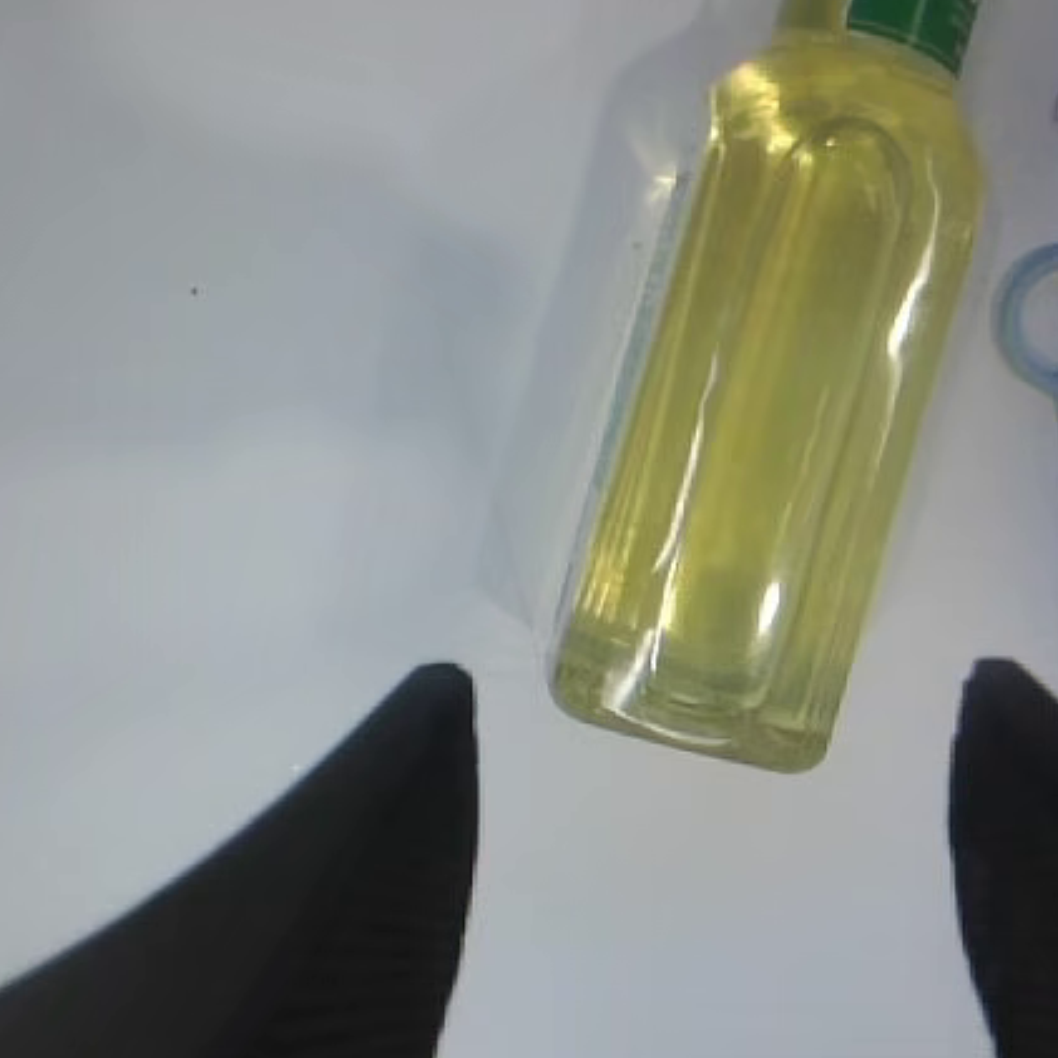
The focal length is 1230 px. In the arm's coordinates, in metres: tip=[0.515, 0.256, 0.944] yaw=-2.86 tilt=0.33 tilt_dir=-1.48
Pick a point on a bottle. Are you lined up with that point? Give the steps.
Bottle: pixel (722, 586)
Going straight down, the gripper lands at: (666, 561)
Error right in the image ≈ 0.011 m
Error up in the image ≈ -0.005 m
Image right, in the arm's axes = (cos(yaw), sin(yaw)) = (cos(-2.86), sin(-2.86)) = (-0.961, -0.278)
Image up, in the arm's axes = (-sin(yaw), cos(yaw)) = (0.278, -0.961)
Move = error right × image right + error up × image up = 0.011 × (-0.961, -0.278) + (-0.005) × (0.278, -0.961) = (-0.012, 0.002) m
New position = tip + move = (0.515, 0.256) + (-0.012, 0.002) = (0.503, 0.258) m
Distance to move = √((-0.012)² + 0.002²) = 0.012 m
Lined up (within 0.02 m)? 0.012 < 0.02, so yes
